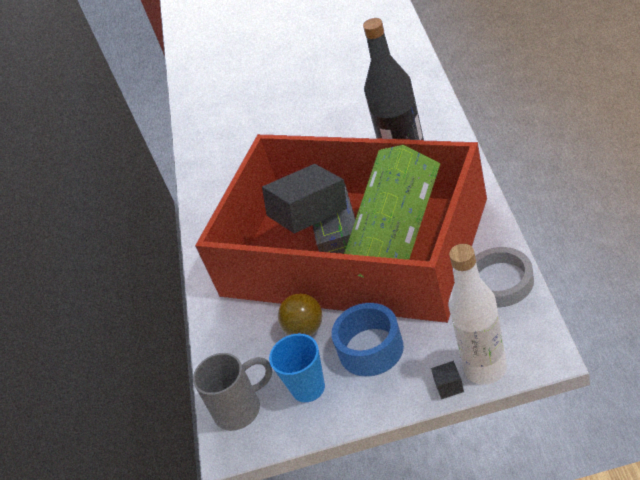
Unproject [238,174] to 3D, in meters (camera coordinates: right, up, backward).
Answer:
(-0.132, 0.106, -1.558)

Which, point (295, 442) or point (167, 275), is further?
point (167, 275)

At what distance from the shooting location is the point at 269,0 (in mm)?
2164

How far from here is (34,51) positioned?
2.135 meters

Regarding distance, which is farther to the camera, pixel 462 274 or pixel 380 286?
pixel 380 286

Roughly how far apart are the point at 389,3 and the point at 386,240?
2.663ft

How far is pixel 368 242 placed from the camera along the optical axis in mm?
1390

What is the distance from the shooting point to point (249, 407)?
1.338 meters

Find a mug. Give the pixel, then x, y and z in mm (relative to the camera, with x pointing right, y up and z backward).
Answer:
(236, 398), at (-114, -216, -1310)

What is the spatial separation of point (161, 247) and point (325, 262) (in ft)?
5.005

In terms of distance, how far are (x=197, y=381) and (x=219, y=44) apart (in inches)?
38.56

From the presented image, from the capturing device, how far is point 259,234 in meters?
1.621

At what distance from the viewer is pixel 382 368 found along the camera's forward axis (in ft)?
4.435

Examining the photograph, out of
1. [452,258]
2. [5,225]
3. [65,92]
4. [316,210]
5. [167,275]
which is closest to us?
[452,258]

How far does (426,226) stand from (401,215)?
0.139 metres

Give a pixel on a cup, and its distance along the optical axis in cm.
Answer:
[295, 360], 136.6 cm

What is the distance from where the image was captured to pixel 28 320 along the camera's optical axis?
5.337 ft

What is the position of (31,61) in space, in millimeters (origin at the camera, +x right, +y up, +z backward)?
(-628, 389, -2090)

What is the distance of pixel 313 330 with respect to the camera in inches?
55.49
